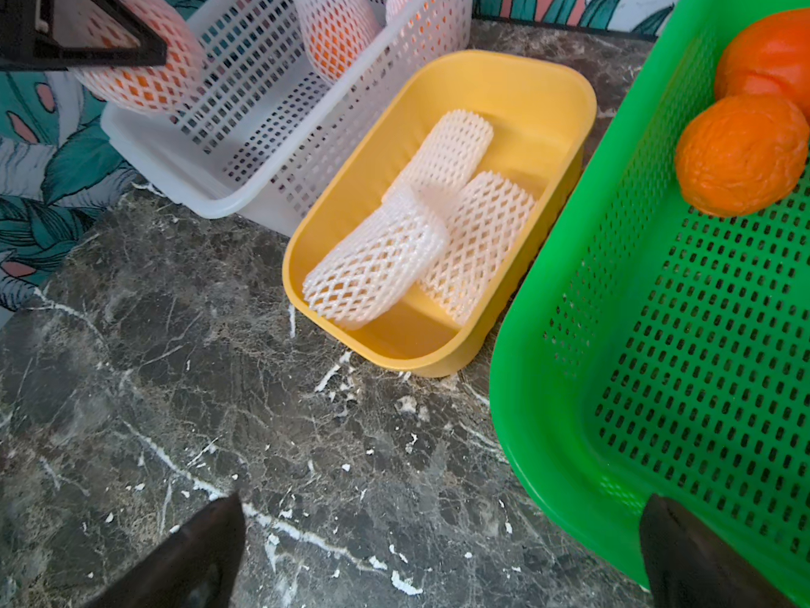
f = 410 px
gripper-frame offset to the netted orange at (143, 83)? Reply in plain English.
Answer:
202 mm to the left, 76 mm up and 239 mm forward in the hand's frame.
